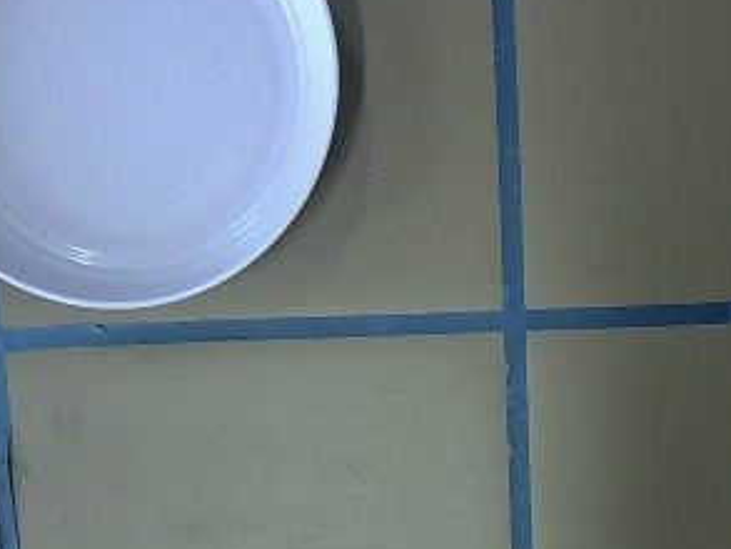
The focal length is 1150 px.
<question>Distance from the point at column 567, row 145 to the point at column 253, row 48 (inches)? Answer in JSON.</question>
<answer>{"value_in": 5.7}</answer>
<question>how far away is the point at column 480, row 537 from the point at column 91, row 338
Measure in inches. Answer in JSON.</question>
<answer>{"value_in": 7.9}</answer>
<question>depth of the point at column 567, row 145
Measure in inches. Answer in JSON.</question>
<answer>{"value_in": 20.4}</answer>
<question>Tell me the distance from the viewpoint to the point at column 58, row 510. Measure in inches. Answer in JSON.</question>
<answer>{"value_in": 22.0}</answer>
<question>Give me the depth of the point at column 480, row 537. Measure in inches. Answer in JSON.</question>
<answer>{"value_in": 20.8}</answer>
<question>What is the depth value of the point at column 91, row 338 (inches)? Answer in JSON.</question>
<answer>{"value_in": 21.8}</answer>
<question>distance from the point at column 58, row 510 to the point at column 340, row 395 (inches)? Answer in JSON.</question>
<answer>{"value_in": 5.7}</answer>
